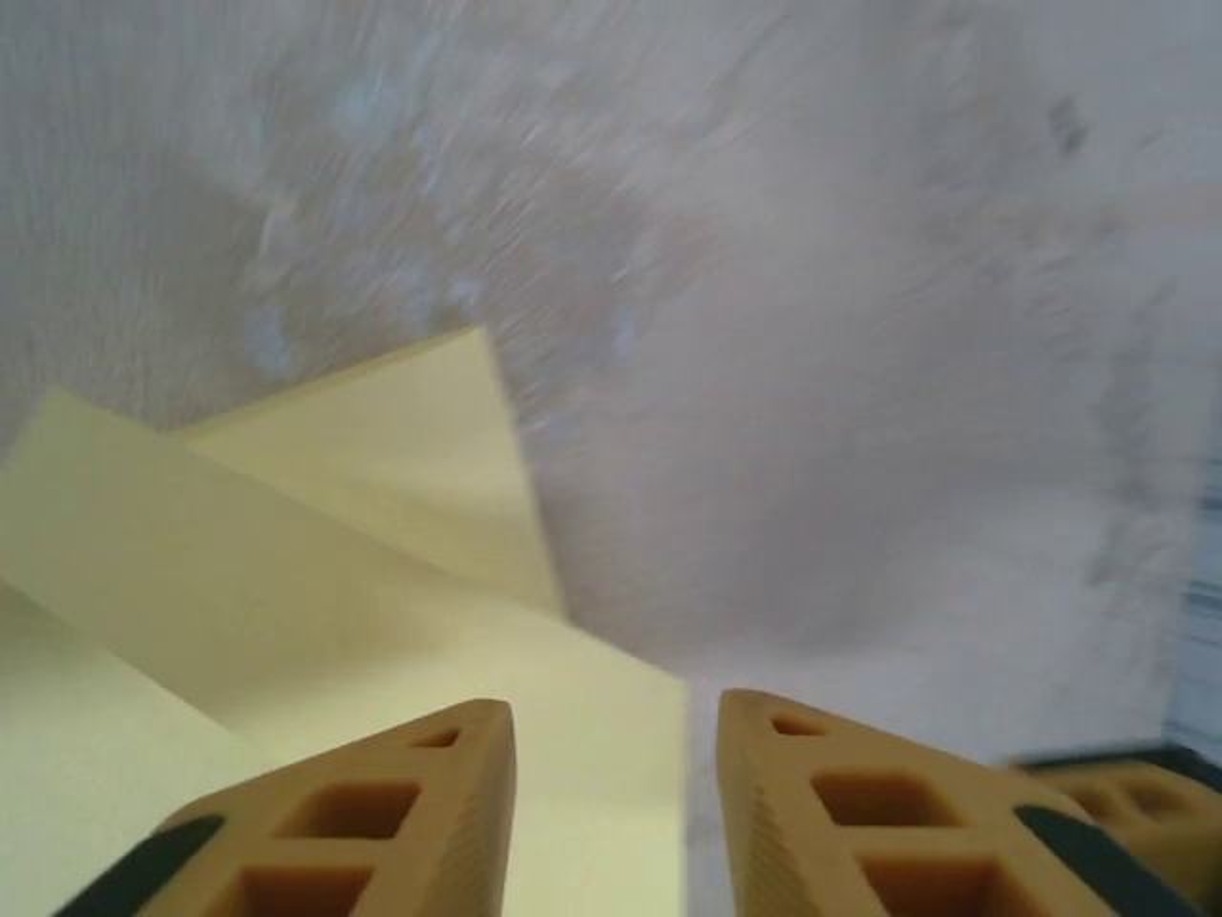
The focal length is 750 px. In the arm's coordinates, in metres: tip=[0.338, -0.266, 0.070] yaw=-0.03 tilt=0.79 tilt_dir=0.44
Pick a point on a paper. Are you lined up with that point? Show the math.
Paper: at (396, 444)
Spot straight below the gripper: (412, 615)
Offset right in the image ≈ -0.003 m
Offset up in the image ≈ 0.032 m
Image right, in the arm's axes = (cos(yaw), sin(yaw)) = (cos(-0.03), sin(-0.03)) = (1.000, -0.030)
Image up, in the arm's axes = (-sin(yaw), cos(yaw)) = (0.030, 1.000)
Move = offset right · image right + offset up · image up = -0.003 · (1.000, -0.030) + 0.032 · (0.030, 1.000) = (-0.002, 0.032) m
Target = tip + move = (0.338, -0.266) + (-0.002, 0.032) = (0.336, -0.234) m
Distance to move = √((-0.002)² + 0.032²) = 0.032 m
Lined up (within 0.02 m)? 0.032 ≥ 0.02, so no
